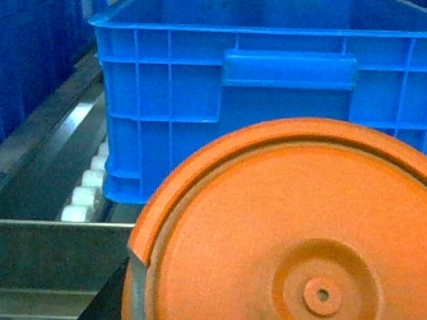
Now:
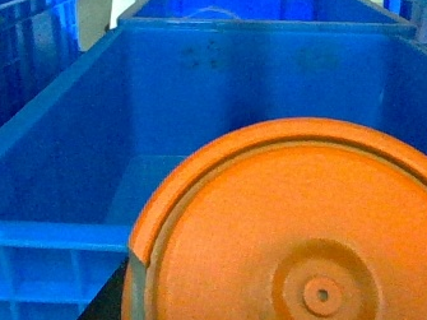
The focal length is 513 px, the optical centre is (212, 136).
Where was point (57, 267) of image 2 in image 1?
[160, 43]
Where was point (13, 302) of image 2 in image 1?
[138, 62]
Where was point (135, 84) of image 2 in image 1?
[167, 20]
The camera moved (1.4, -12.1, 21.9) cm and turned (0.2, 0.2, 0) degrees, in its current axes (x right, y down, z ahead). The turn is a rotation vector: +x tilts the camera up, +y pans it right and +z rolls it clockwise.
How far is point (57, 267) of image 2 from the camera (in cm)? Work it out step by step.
In image 1: (160, 43)
Lens distortion: small
Corrected for the turn = (160, 43) rotated by (-0.2, -0.2, 0) degrees = (158, 45)
Parallax in y = 45 - 267 = -222 px
Pixels from centre = 45 - 136 = -91 px
Depth = (focal length * move down - pixels from centre * move ahead) / parallax = (513 * (-12.1) - (-91) * 21.9) / (-222) = (-6207.3 - (-1992.9)) / (-222) = -4214.4 / (-222) = 19.0 cm
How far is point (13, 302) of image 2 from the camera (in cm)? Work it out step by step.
In image 1: (138, 62)
Lens distortion: small
Corrected for the turn = (138, 62) rotated by (-0.2, -0.2, 0) degrees = (136, 64)
Parallax in y = 64 - 302 = -238 px
Pixels from centre = 64 - 136 = -72 px
Depth = (focal length * move down - pixels from centre * move ahead) / parallax = (513 * (-12.1) - (-72) * 21.9) / (-238) = (-6207.3 - (-1576.8)) / (-238) = -4630.5 / (-238) = 19.5 cm
